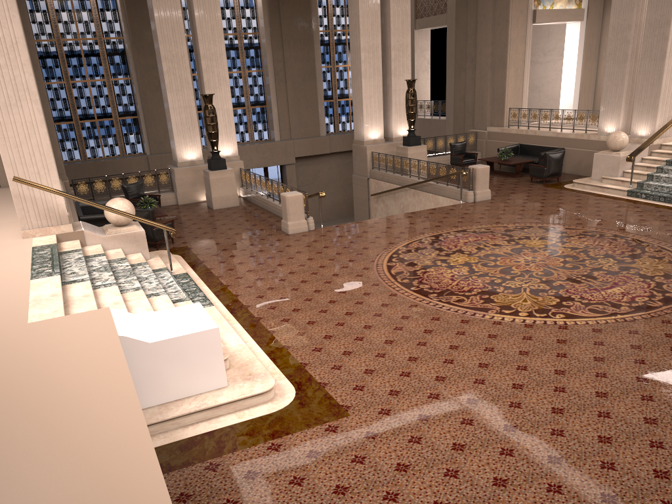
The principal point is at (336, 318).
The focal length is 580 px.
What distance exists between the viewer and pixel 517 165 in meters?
16.5

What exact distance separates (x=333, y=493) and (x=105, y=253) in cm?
661

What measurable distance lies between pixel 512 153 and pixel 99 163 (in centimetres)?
1425

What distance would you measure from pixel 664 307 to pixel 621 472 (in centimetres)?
382

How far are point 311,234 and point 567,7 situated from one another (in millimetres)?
14362

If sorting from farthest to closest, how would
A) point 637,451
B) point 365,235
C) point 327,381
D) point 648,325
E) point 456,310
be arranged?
point 365,235 > point 456,310 > point 648,325 > point 327,381 > point 637,451

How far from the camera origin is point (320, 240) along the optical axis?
1159cm

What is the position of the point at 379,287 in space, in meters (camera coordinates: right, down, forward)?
(0.67, -0.47, 8.84)

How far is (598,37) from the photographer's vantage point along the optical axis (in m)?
20.6

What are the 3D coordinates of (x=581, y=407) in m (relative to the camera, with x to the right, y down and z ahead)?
(2.32, 0.84, 5.46)

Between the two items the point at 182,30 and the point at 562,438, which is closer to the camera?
the point at 562,438

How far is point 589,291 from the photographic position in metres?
8.21

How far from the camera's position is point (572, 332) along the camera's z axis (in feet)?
22.9

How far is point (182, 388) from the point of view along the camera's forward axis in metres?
5.75

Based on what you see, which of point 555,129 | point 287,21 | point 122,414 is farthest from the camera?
point 287,21

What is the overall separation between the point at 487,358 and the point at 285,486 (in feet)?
9.62

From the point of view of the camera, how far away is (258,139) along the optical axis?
23928mm

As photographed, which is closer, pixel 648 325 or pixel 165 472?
pixel 165 472

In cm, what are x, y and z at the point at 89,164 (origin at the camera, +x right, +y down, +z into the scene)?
(-882, -551, 2070)

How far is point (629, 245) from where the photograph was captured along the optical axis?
1009cm

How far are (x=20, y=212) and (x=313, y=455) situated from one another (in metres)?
6.70

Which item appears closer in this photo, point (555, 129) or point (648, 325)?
point (648, 325)

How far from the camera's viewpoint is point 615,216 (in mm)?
11898
